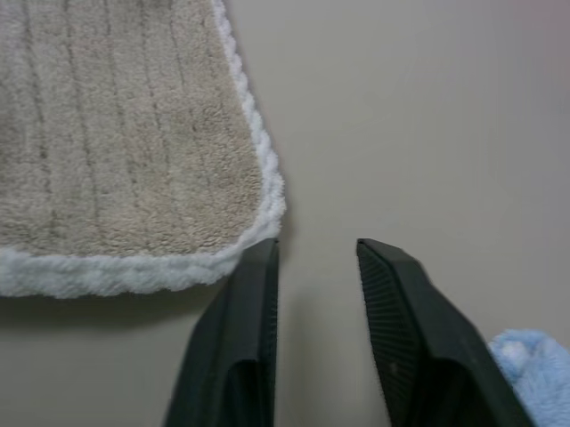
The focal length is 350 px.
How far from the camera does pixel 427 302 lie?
0.066m

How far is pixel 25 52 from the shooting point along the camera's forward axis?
0.374 ft

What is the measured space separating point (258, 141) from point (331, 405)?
9.2 centimetres

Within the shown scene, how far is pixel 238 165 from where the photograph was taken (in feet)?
0.412

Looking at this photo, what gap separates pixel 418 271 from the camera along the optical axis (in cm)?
7.4

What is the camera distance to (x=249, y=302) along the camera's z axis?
0.218 feet

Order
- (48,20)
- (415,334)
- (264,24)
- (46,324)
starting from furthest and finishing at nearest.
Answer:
(264,24) > (48,20) > (46,324) > (415,334)

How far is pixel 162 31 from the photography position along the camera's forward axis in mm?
137

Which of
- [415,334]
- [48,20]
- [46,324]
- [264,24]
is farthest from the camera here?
[264,24]

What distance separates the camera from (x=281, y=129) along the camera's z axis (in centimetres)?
14.3

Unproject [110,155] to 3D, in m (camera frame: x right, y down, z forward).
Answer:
(-0.054, -0.019, 0.112)

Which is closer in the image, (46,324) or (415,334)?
(415,334)

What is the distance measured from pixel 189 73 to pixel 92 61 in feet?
0.110

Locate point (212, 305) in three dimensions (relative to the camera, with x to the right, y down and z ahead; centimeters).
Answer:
(-1.3, 1.8, 6.8)

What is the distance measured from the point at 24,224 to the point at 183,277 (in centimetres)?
4.4

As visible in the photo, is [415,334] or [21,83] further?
[21,83]

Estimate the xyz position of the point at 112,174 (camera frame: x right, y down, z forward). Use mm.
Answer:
(-52, -12, 109)

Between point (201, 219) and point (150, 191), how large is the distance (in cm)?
1.8

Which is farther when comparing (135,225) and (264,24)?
(264,24)

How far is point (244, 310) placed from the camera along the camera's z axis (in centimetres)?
6.4

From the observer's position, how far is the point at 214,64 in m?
0.140

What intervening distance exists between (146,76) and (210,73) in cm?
2.4

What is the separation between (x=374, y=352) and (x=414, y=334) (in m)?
0.025
